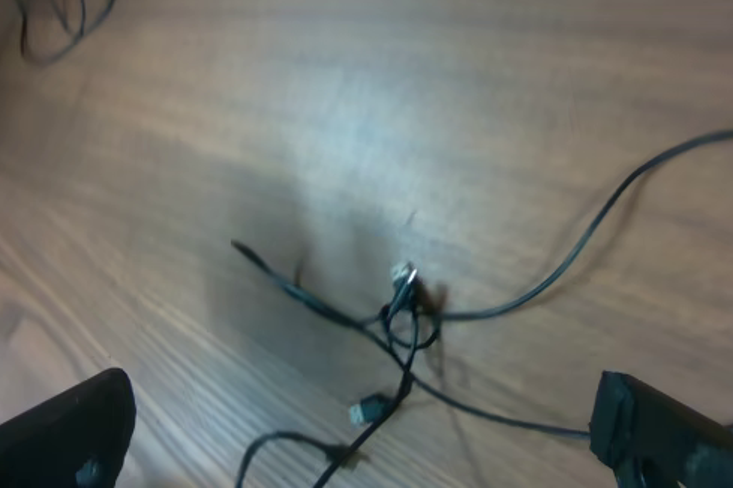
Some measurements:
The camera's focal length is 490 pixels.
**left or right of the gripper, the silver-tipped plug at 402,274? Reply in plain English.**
The side of the gripper that the silver-tipped plug at 402,274 is on is the right.

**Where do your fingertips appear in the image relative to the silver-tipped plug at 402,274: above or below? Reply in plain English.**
In the image, the fingertips are below the silver-tipped plug at 402,274.

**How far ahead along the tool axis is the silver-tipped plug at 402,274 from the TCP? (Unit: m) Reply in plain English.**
The silver-tipped plug at 402,274 lies ahead of the gripper tips, along the gripper axis, by 0.209m.

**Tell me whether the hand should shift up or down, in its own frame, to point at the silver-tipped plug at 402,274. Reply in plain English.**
In the tool frame, the vertical direction toward the silver-tipped plug at 402,274 is down.

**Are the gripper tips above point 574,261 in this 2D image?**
No.

